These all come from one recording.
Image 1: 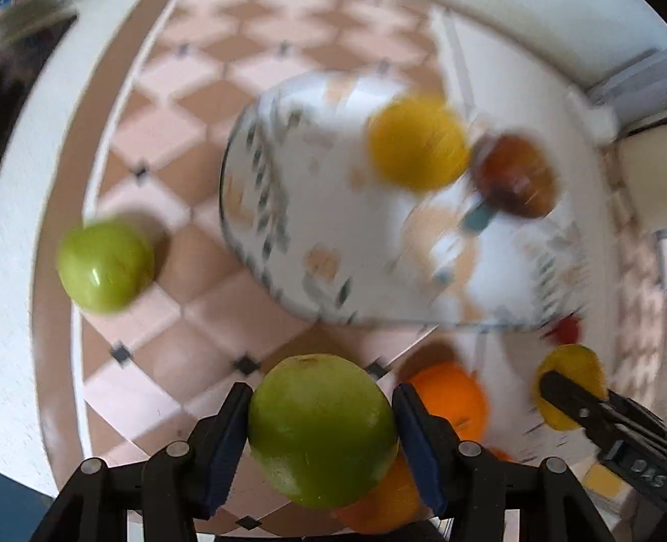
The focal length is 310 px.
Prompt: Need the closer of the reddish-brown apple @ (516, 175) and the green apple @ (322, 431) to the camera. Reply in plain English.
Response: The green apple is the nearer one.

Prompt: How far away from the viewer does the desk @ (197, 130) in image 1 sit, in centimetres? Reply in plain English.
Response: It's roughly 18.4 centimeters from the lens.

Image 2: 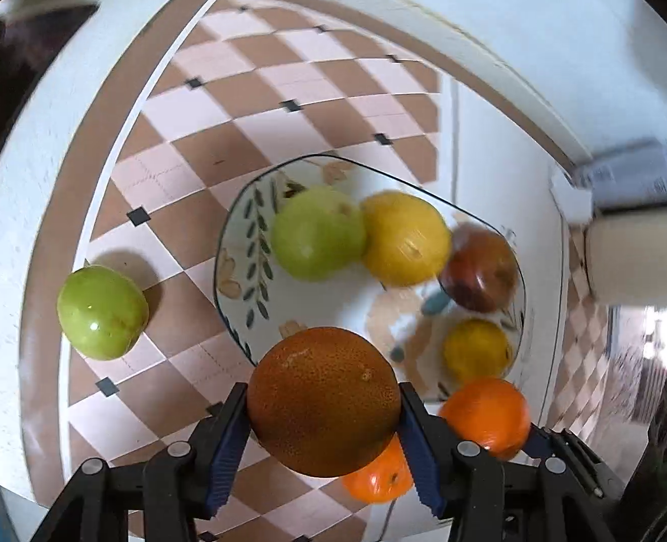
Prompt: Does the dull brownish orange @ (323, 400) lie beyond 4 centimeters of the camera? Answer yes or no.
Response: yes

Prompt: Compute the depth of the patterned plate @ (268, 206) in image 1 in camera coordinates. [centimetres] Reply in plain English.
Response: It's roughly 17.6 centimeters from the lens.

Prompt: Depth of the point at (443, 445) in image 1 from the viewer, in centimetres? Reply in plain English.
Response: Approximately 7.2 centimeters.

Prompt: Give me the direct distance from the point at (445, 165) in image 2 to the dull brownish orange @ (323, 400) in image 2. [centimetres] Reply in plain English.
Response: It's about 26.7 centimeters.

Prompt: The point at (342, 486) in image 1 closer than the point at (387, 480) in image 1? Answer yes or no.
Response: yes

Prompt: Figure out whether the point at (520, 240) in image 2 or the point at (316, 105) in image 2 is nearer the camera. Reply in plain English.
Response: Should be the point at (316, 105) in image 2.

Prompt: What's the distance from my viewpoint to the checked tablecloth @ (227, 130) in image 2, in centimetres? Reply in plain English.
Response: 20.9 centimeters from the camera.

